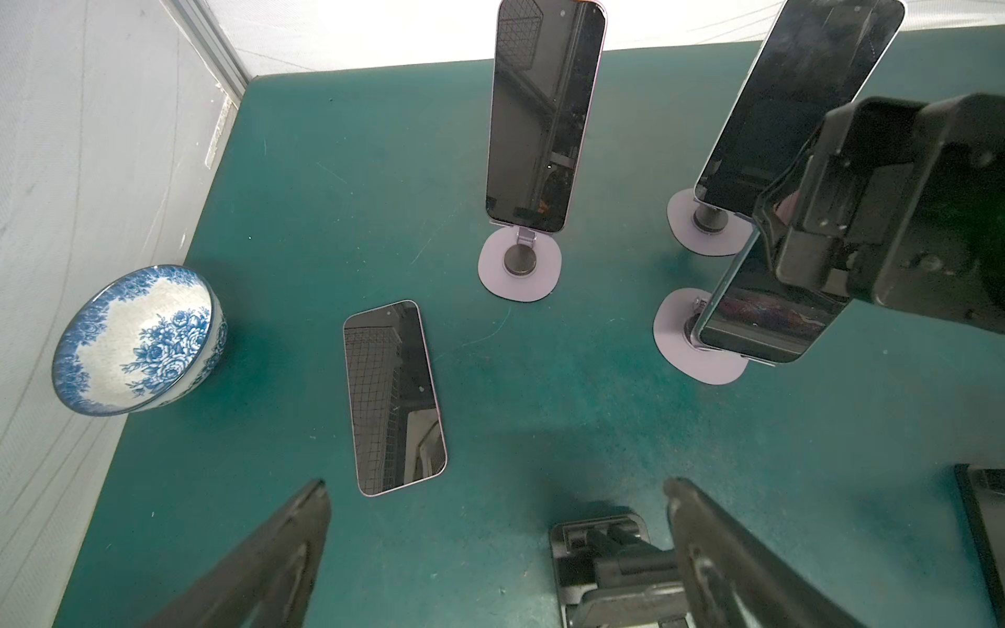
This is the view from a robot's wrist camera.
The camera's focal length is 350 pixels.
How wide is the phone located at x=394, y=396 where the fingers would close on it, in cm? 7.1 cm
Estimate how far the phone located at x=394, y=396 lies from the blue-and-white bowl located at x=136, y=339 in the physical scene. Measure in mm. 240 mm
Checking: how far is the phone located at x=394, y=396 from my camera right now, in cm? 29.7 cm
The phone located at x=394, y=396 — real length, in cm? 14.9 cm
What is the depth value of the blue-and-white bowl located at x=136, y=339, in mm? 314 mm
